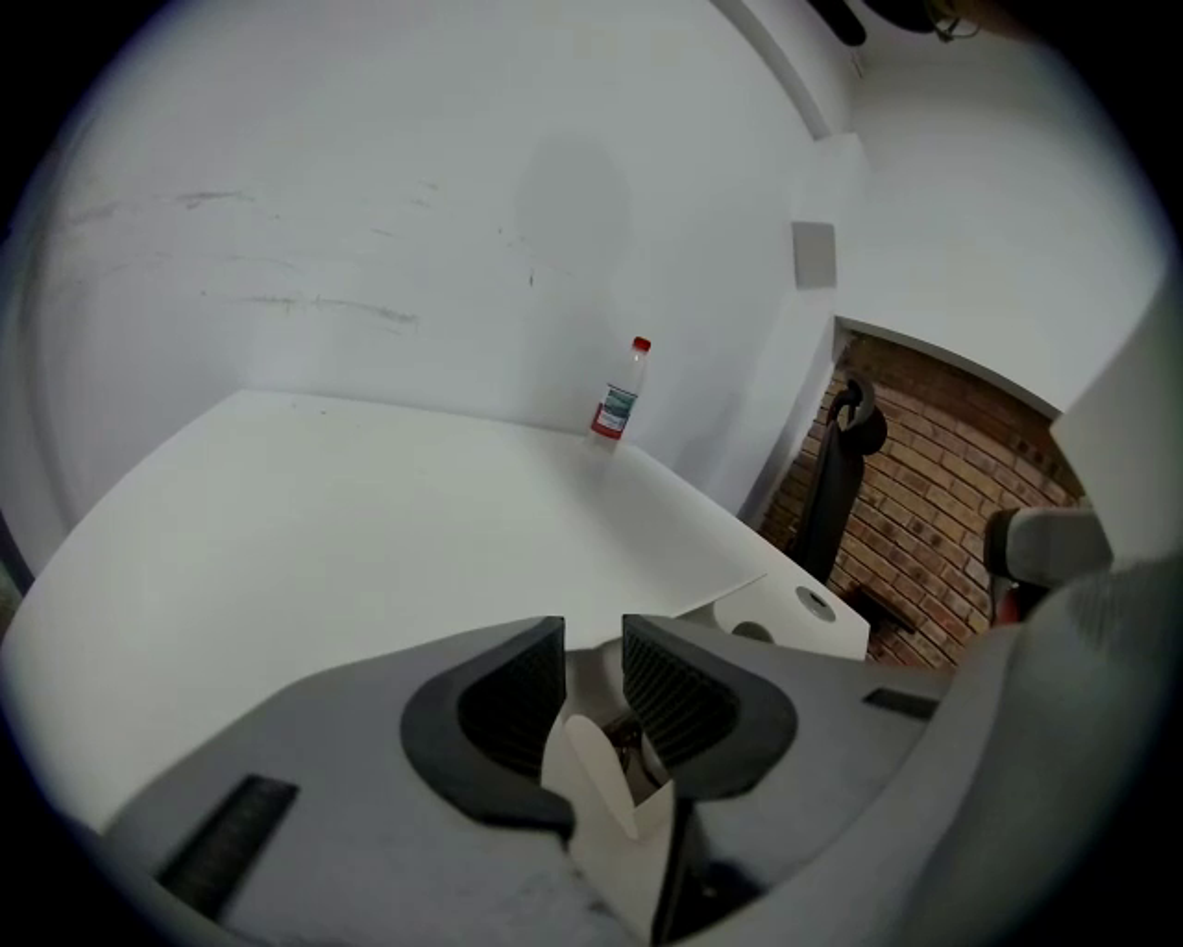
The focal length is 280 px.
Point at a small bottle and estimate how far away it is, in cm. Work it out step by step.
Location: (625, 383)
Opposite edges: (602, 436), (645, 338)
Size in pixels = sqrt((645 - 602)^2 + (436 - 338)^2) = 107 px
Actual size: about 20.5 cm
Distance from the camera = focal length * actual size / size in pixels = 280 * 20.5 / 107 = 53.6 cm
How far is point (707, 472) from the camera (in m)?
1.004
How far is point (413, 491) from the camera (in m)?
0.246
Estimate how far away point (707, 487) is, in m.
1.049
